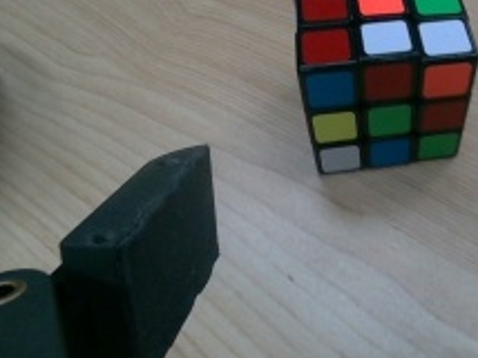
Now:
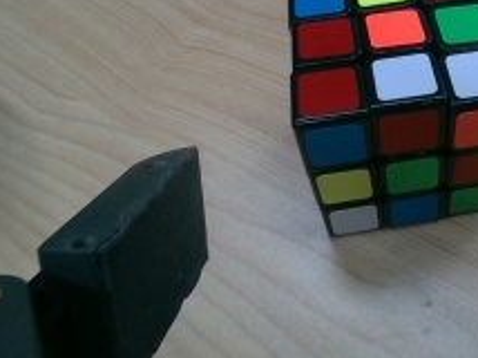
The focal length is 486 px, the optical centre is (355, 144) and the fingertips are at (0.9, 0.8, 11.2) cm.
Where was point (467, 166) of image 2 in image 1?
[433, 114]
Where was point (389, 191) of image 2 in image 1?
[370, 133]
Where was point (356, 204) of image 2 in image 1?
[342, 144]
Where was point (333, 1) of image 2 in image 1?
out of view
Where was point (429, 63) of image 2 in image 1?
[406, 28]
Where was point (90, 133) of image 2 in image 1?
[108, 85]
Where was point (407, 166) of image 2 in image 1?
[385, 111]
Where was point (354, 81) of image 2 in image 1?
[346, 39]
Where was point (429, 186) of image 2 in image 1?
[403, 131]
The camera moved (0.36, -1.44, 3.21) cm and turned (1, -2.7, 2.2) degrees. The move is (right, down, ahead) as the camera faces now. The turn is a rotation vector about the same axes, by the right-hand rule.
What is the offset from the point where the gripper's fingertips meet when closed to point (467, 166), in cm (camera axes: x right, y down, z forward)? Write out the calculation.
Same point in image 1: (433, 114)
Lens distortion: small
Corrected for the turn = (433, 114) rotated by (-1, 2.7, -2.2) degrees = (456, 119)
Disparity in y = 119 - 166 = -47 px
Pixels from centre = 119 - 144 = -25 px
Depth = (focal length × move down - pixels from centre × move ahead) / disparity = (486 × (-1.44) - (-25) × 3.21) / (-47) = (-699.84 - (-80.25)) / (-47) = -619.59 / (-47) = 13.2 cm
Right of the camera = (x - centre x) × depth / focal length = (467 - 355) × 13.2 / 486 = 3.0 cm
Down from the camera = (y - centre y) × depth / focal length = (166 - 144) × 13.2 / 486 = 0.6 cm
Offset = (right, down, depth) - fingertips = (3.0, 0.6, 13.2) - (0.9, 0.8, 11.2) = (2.1, -0.2, 2.0) cm
If I closed now, would that point be between the fingertips? no
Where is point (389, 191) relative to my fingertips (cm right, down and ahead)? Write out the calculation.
Same point in image 1: (370, 133)
Lens distortion: small
Corrected for the turn = (370, 133) rotated by (-1, 2.7, -2.2) degrees = (393, 140)
Disparity in y = 140 - 191 = -51 px
Pixels from centre = 140 - 144 = -4 px
Depth = (focal length × move down - pixels from centre × move ahead) / disparity = (486 × (-1.44) - (-4) × 3.21) / (-51) = (-699.84 - (-12.84)) / (-51) = -687 / (-51) = 13.5 cm
Right of the camera = (x - centre x) × depth / focal length = (389 - 355) × 13.5 / 486 = 0.9 cm
Down from the camera = (y - centre y) × depth / focal length = (191 - 144) × 13.5 / 486 = 1.3 cm
Offset = (right, down, depth) - fingertips = (0.9, 1.3, 13.5) - (0.9, 0.8, 11.2) = (0.0, 0.5, 2.3) cm
If I closed now, would that point be between the fingertips? no
